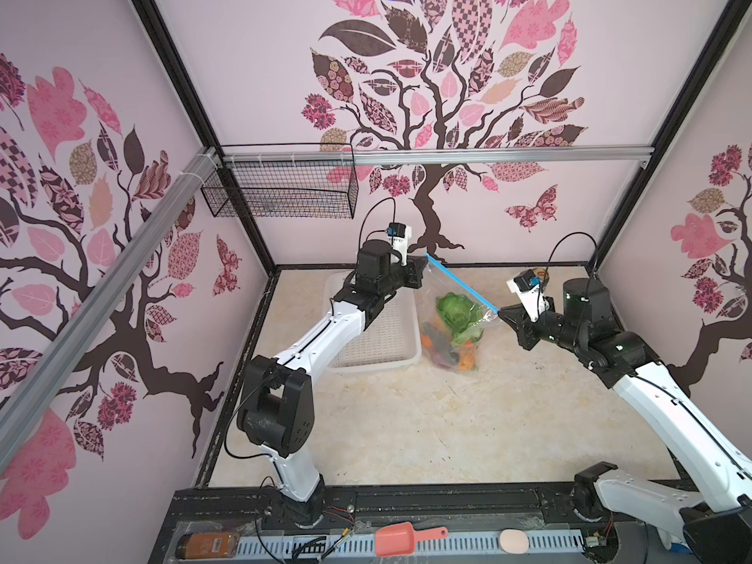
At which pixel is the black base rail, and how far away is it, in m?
(557, 508), 0.748 m
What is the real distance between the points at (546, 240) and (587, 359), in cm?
75.8
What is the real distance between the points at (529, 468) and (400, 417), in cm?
33.7
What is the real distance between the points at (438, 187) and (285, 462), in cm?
84.0
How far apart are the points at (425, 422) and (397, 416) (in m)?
0.077
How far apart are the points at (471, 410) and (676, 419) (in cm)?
52.6
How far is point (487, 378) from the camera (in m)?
0.963
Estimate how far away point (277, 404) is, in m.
0.502
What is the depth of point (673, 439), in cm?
44.9
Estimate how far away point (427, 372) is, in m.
0.977
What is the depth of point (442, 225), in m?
1.168
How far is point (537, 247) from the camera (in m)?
1.232
